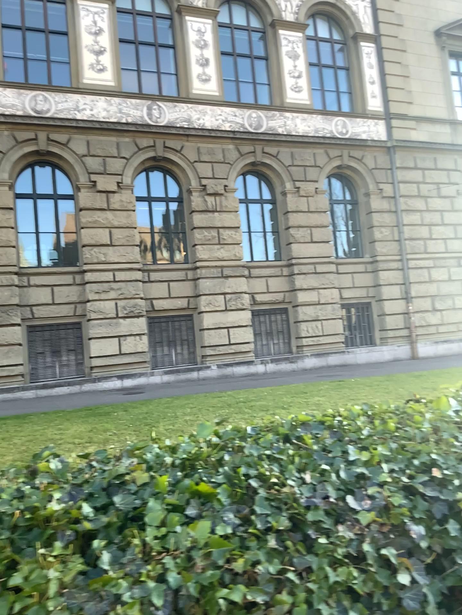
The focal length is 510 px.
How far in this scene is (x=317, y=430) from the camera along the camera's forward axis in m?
1.76

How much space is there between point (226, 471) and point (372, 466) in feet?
1.44

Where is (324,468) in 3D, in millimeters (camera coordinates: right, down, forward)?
(279, 494, 1499)

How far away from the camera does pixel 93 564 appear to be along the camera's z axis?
1153mm

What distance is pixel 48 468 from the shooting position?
1506 mm

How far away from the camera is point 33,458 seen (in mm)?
1622

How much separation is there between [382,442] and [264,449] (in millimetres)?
402

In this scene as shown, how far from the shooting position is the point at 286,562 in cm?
119

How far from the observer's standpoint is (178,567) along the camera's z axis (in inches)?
45.0

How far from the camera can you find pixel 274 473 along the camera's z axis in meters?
1.46

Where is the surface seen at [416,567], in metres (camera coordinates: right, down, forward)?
(0.46, 0.66, 1.26)

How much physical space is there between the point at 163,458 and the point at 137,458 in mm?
104

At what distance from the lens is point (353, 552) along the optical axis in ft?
4.08

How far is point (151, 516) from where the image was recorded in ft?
4.21

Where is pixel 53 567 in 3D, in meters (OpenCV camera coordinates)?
(-0.39, 0.58, 1.12)
